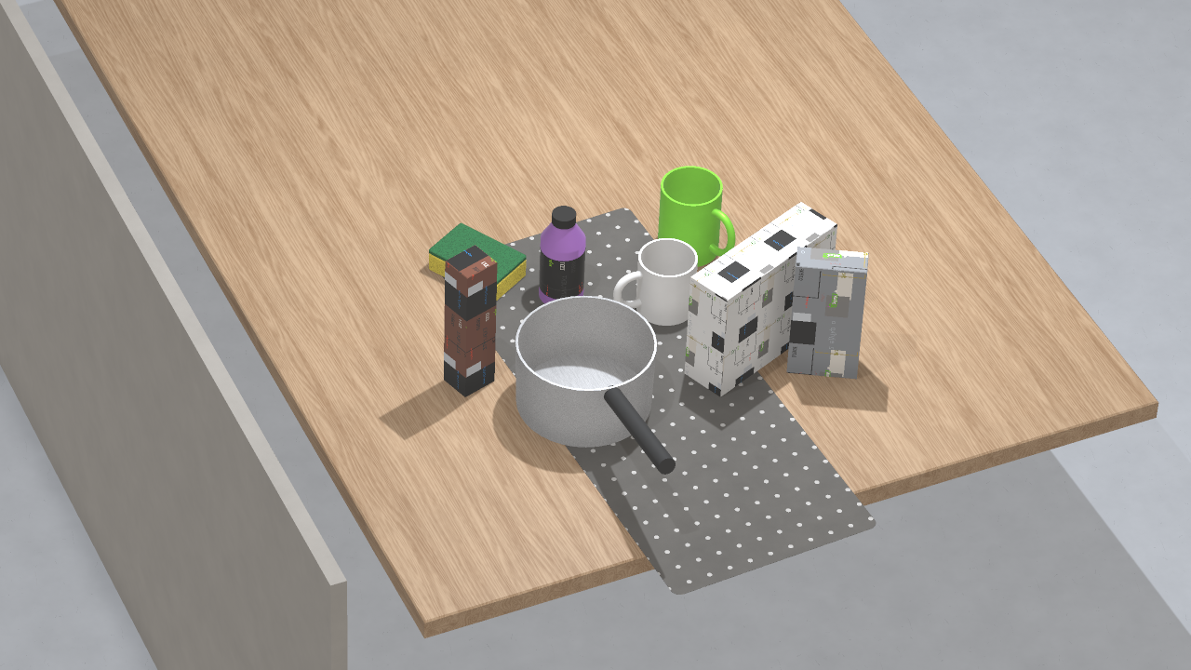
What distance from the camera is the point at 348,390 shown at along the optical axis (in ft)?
17.25

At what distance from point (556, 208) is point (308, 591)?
0.65m

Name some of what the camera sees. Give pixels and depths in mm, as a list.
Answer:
- mug (662, 281): 5314 mm
- pot (588, 375): 5284 mm

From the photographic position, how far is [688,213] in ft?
17.67

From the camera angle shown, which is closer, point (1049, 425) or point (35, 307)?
point (1049, 425)

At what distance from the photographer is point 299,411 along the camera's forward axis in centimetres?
523.7

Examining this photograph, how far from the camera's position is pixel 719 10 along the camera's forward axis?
583.9cm

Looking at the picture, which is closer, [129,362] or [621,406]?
[621,406]

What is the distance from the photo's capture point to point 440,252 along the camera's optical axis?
5.40m

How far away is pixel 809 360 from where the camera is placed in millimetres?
5288

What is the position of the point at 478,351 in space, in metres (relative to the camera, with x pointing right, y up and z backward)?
(-0.141, -0.020, -5.220)

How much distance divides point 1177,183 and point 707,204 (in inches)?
56.36

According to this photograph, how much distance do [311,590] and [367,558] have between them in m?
1.01

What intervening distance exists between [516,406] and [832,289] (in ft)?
1.34

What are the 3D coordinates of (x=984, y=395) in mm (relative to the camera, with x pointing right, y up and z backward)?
(476, -73, -5288)

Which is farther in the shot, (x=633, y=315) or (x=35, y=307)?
(x=35, y=307)

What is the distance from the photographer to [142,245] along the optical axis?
5.27m

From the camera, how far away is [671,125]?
5654mm
